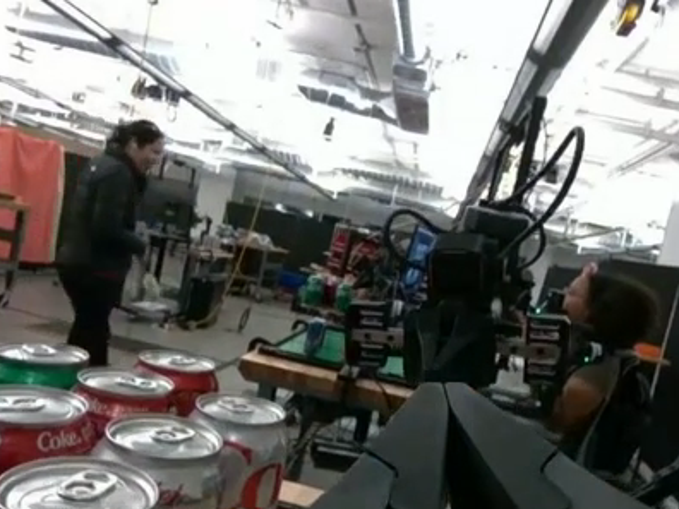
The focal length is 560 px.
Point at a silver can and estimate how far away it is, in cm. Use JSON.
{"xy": [170, 446], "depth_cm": 25.7}
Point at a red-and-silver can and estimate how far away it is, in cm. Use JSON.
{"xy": [71, 489], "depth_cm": 19.9}
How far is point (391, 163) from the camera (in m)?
5.38
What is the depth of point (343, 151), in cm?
534.4
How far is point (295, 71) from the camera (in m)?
5.11
